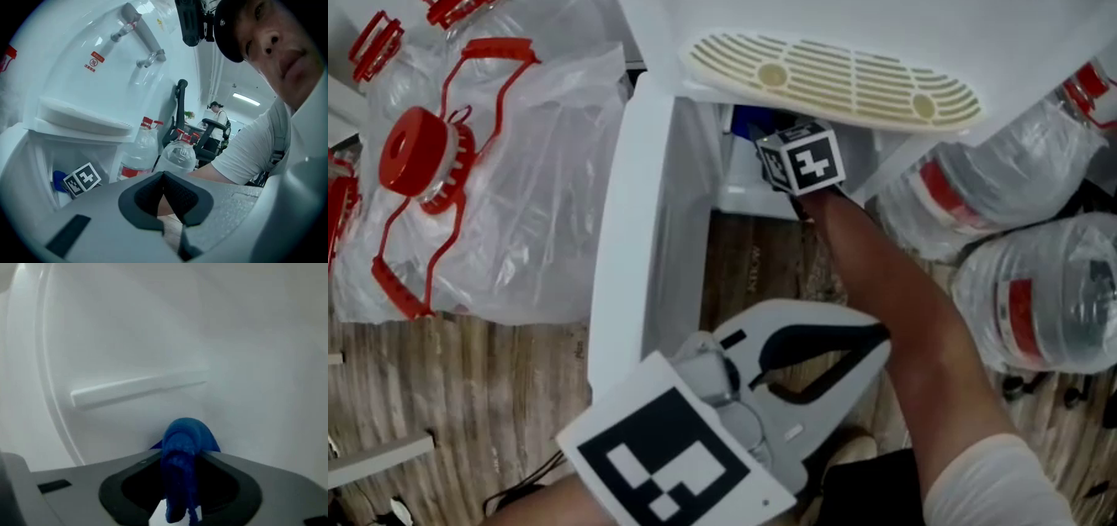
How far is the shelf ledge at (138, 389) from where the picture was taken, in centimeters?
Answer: 9.8 centimeters
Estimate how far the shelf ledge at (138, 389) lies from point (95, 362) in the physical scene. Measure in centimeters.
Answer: 3.9 centimeters
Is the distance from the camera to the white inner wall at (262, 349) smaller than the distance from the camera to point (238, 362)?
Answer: Yes
